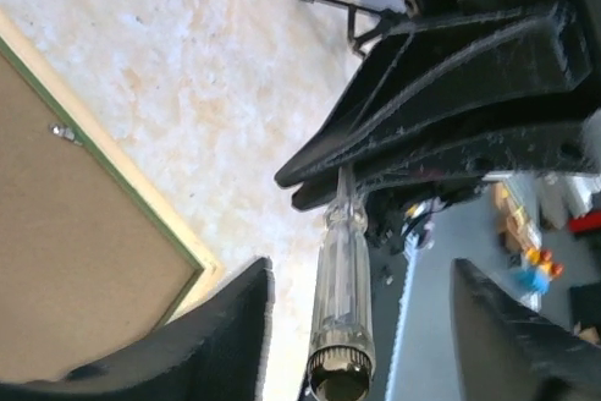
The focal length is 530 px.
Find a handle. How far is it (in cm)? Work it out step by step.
Pixel: (343, 289)
Edge pixels: (315, 289), (370, 289)
Size in pixels = 370 − 315 = 55 px
Actual size ≈ 1.5 cm
Distance from the camera = focal length × actual size ÷ size in pixels = 530 × 1.5 ÷ 55 = 14.5 cm
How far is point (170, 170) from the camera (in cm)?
42.5
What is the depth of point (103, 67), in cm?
39.7
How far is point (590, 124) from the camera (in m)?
0.158
